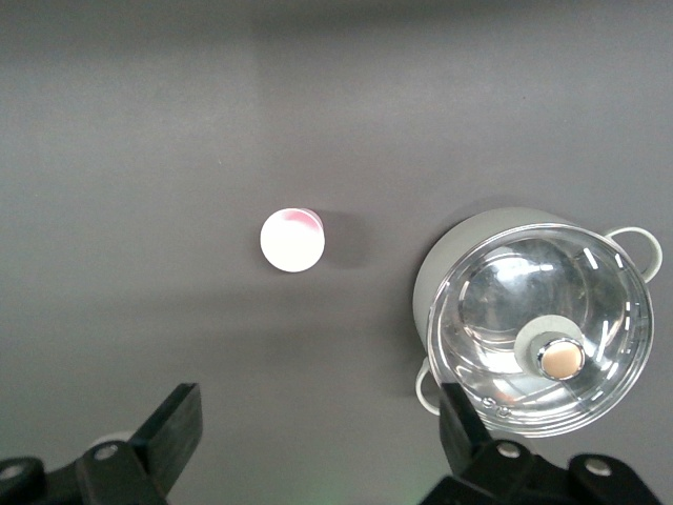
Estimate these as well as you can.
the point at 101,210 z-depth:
56.9 cm.
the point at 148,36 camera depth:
51.5 cm.
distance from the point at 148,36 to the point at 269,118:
18.4 cm.
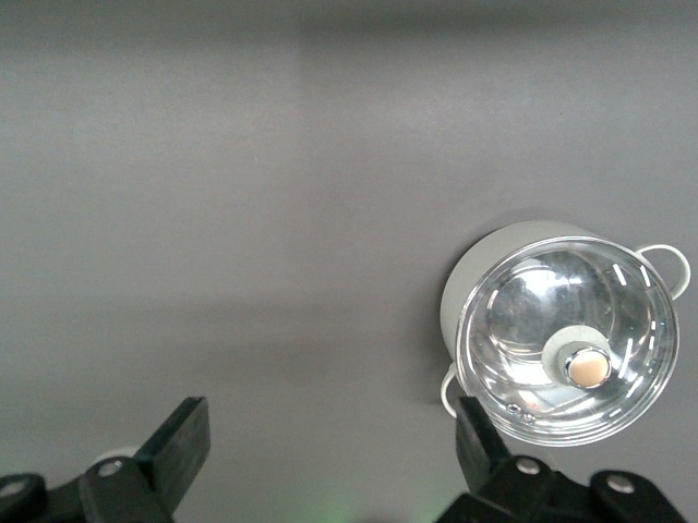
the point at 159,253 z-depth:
60.7 cm.
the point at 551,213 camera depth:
56.2 cm.
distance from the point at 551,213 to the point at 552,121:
11.8 cm.
